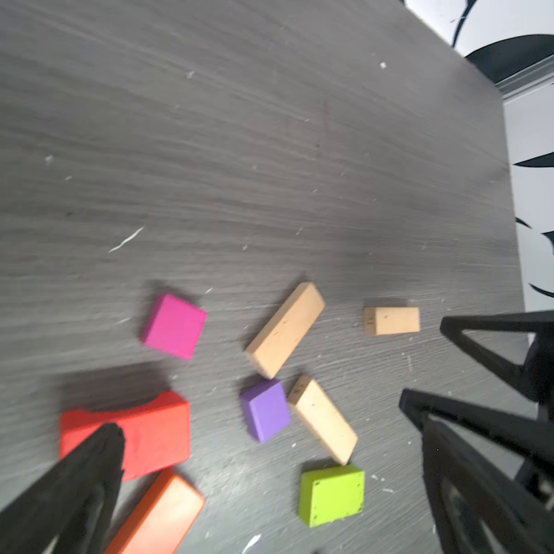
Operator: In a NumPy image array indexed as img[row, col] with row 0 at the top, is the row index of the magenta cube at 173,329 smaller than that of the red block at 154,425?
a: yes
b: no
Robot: a
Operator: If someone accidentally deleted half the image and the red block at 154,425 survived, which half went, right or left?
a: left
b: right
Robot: b
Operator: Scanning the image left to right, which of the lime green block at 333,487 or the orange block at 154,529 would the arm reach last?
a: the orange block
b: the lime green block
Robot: b
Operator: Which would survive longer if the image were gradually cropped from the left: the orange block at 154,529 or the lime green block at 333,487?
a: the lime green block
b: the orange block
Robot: a
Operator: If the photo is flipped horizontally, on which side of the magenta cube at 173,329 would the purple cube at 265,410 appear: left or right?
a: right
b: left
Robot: b
